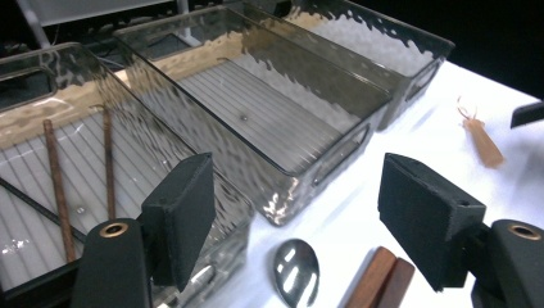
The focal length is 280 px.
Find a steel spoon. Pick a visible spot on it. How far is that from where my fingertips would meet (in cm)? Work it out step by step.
Where the fingertips would meet: pixel (297, 170), depth ≈ 11.2 cm
Steel spoon: pixel (295, 270), depth ≈ 20.9 cm
Forward = object depth − fingertip depth = 20.9 − 11.2 = 9.7 cm
Right of the fingertips ≈ 0.8 cm
Down from the fingertips ≈ 8.1 cm
Total distance = √(forward² + right² + down²) = √(9.7² + 0.8² + 8.1²) = 12.7 cm
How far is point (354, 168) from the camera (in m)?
0.303
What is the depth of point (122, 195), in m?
0.246
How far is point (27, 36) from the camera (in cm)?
140.2
